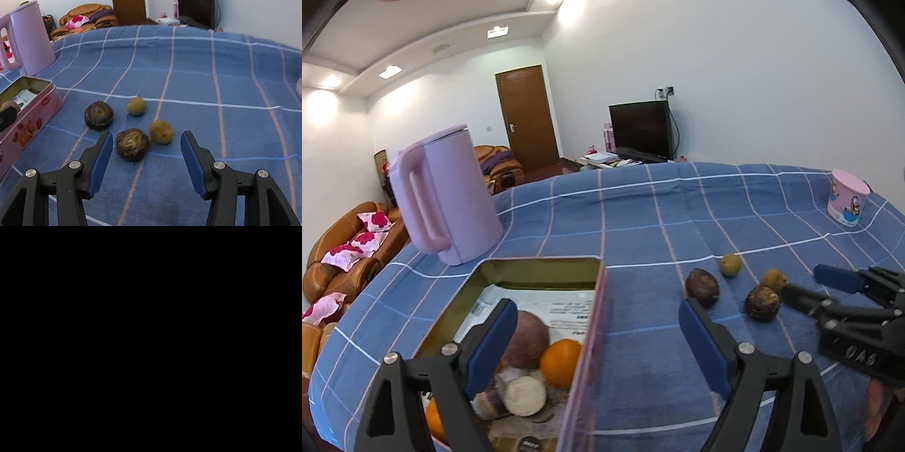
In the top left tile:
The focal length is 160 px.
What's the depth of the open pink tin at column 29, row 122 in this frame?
18.5 centimeters
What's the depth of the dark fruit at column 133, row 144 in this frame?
15.5 centimeters
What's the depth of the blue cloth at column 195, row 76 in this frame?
28.3 centimeters
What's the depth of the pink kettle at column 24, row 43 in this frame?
32.8 centimeters
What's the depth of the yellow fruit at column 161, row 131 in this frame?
16.7 centimeters
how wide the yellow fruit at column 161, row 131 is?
2.8 centimeters
